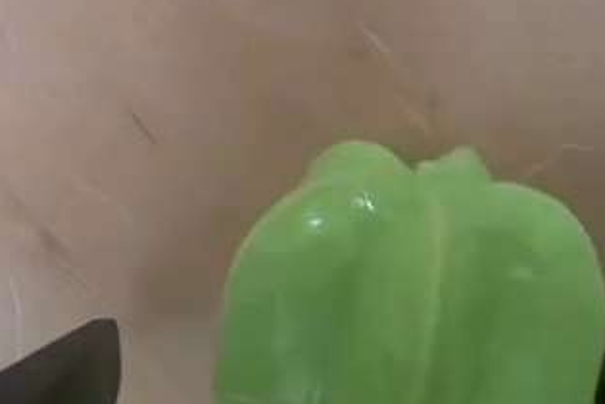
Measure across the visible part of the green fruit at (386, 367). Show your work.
Real size ≈ 4.7 cm
Opposite edges: (221, 346), (595, 394)
Apparent size = √((595 − 221)² + (394 − 346)²) = 377 px
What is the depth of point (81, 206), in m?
0.107
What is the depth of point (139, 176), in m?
0.104
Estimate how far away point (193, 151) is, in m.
0.102
